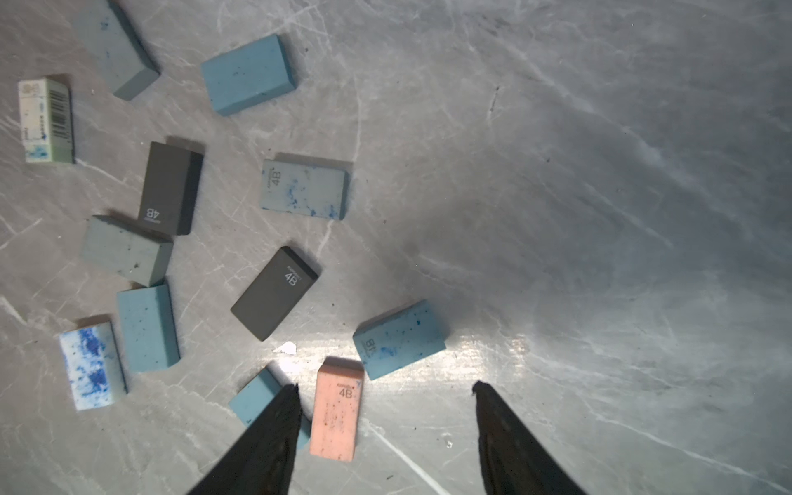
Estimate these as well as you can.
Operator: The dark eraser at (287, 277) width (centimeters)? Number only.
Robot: 2.5
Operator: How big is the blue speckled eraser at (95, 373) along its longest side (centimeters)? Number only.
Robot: 4.4
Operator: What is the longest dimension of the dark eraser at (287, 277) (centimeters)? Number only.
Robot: 4.7
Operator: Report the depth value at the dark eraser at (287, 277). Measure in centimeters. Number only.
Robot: 14.9
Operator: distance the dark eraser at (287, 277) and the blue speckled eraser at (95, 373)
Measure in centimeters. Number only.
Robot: 12.8
